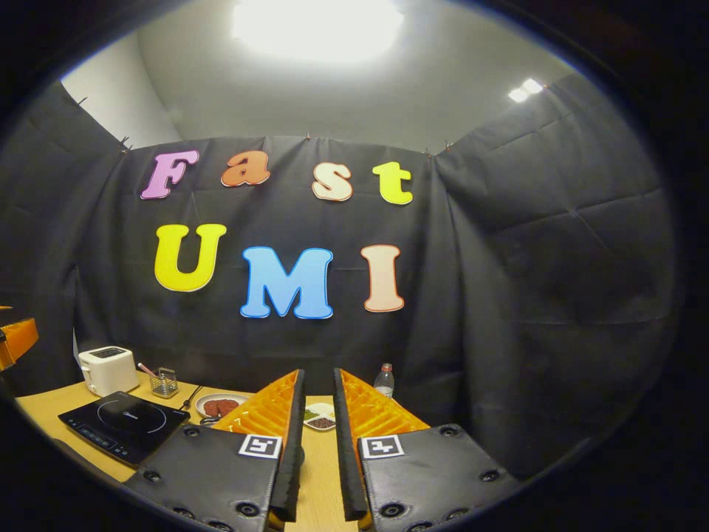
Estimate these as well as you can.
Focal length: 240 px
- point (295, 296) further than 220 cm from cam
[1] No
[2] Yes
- [1] No
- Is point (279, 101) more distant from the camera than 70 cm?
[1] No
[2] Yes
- [2] Yes
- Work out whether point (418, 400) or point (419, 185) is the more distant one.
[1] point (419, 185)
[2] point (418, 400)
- [1] point (419, 185)
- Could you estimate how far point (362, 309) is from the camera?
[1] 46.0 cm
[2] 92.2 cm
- [2] 92.2 cm
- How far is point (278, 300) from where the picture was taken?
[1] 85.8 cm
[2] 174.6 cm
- [1] 85.8 cm
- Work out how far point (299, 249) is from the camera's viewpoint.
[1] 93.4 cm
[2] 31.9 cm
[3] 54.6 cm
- [1] 93.4 cm
